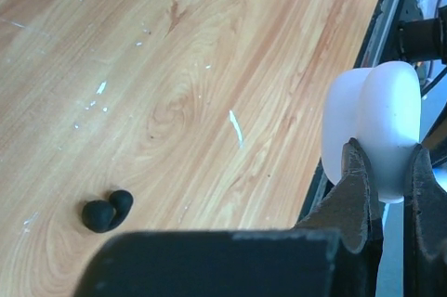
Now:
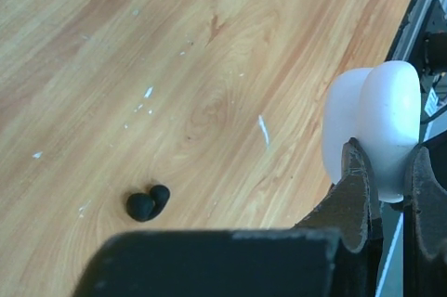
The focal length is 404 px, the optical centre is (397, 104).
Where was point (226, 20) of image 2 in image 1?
[187, 8]
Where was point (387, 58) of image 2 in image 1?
[362, 49]
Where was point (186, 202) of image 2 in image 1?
[152, 208]
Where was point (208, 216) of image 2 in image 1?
[179, 222]
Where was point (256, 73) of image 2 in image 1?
[223, 65]
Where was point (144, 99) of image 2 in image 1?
[97, 96]
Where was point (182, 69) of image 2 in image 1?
[140, 61]
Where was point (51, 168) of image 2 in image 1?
out of view
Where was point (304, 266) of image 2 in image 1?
on the gripper
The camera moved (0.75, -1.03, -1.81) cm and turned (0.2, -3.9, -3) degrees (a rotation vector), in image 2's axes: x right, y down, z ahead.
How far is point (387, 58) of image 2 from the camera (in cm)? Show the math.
Match in image 1: (362, 49)
Lens distortion: small
Without the rotation = (362, 49) rotated by (-0.2, 3.9, 3) degrees = (392, 50)
Disparity in y = 50 - 58 = -8 px, too small to triangulate
Depth by eye ≈ 55.4 cm
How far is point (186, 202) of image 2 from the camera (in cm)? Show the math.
Match in image 1: (152, 208)
Lens distortion: small
Without the rotation = (152, 208) rotated by (-0.2, 3.9, 3) degrees = (183, 194)
Disparity in y = 194 - 202 = -8 px, too small to triangulate
Depth by eye ≈ 29.7 cm
